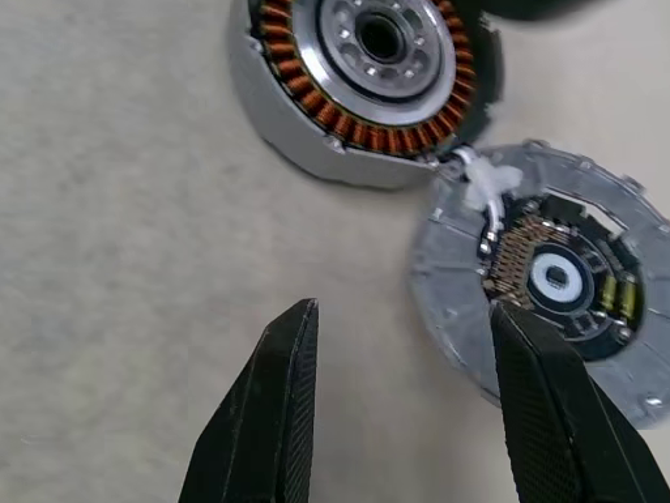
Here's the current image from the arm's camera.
(1) Verify: point (x=540, y=465) has smaller depth from the camera than point (x=490, y=225). (yes/no)
Solution: yes
(2) Verify: point (x=294, y=401) has smaller depth from the camera than point (x=180, y=90). (yes/no)
Solution: yes
(3) Verify: point (x=482, y=217) has smaller depth from the camera than point (x=208, y=469). (yes/no)
Solution: no
(4) How far is point (x=515, y=365) from me, looking through this camera? Tell me briefly.
Solution: Point (x=515, y=365) is at a depth of 8.6 centimeters.
(5) What is the true 3D distance from point (x=180, y=90) to point (x=540, y=465)? Tell me briefly.
Solution: The vector from point (x=180, y=90) to point (x=540, y=465) has a length of 12.9 centimeters.
(6) Between point (x=208, y=469) and point (x=482, y=217), how far is it? Tell me briefly.
Solution: The straight-line distance between point (x=482, y=217) and point (x=208, y=469) is 10.2 centimeters.
